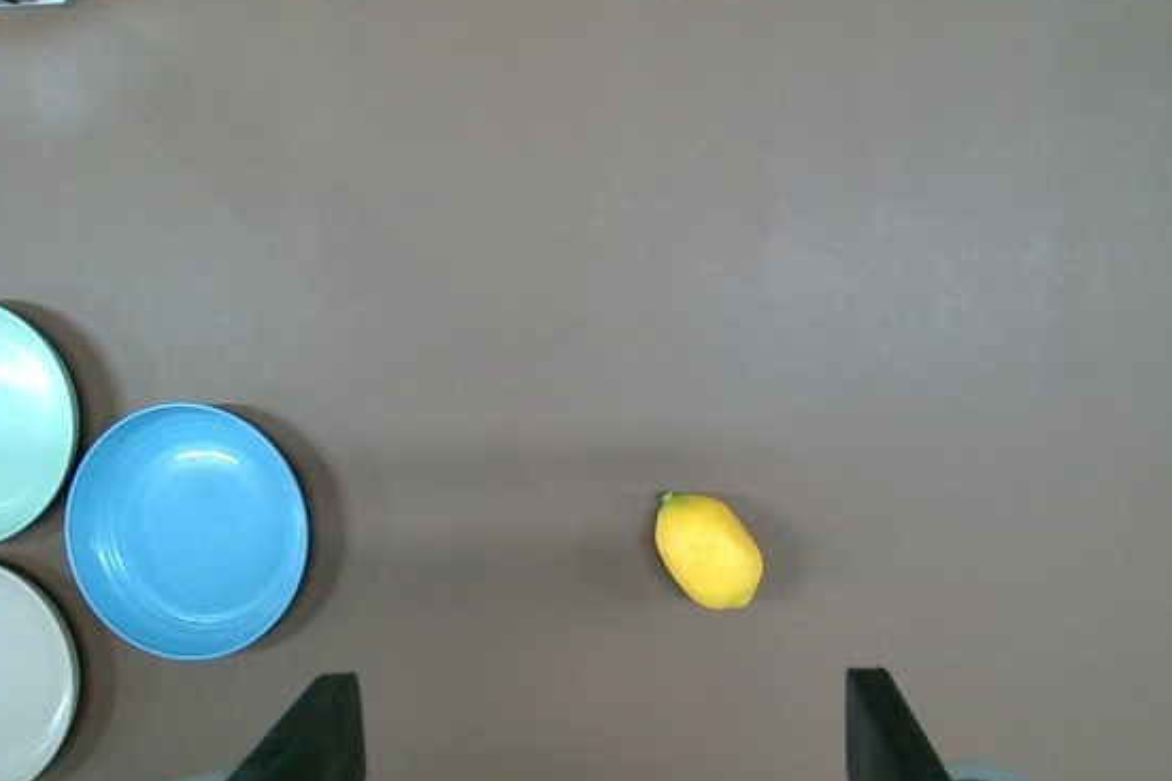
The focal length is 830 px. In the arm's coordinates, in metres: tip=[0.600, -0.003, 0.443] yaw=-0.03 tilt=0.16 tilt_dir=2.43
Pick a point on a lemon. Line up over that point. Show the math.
Lemon: at (709, 552)
Spot straight below the gripper: (715, 453)
Gap right in the picture ≈ -0.002 m
Gap up in the picture ≈ -0.059 m
Picture right, in the arm's axes = (cos(yaw), sin(yaw)) = (cos(-0.03), sin(-0.03)) = (1.000, -0.030)
Picture up, in the arm's axes = (-sin(yaw), cos(yaw)) = (0.030, 1.000)
Move = gap right × picture right + gap up × picture up = -0.002 × (1.000, -0.030) + (-0.059) × (0.030, 1.000) = (-0.004, -0.059) m
New position = tip + move = (0.600, -0.003) + (-0.004, -0.059) = (0.596, -0.062) m
Length of the move = √((-0.004)² + (-0.059)²) = 0.059 m
Lined up before moving (within 0.02 m)? 0.059 ≥ 0.02, so no
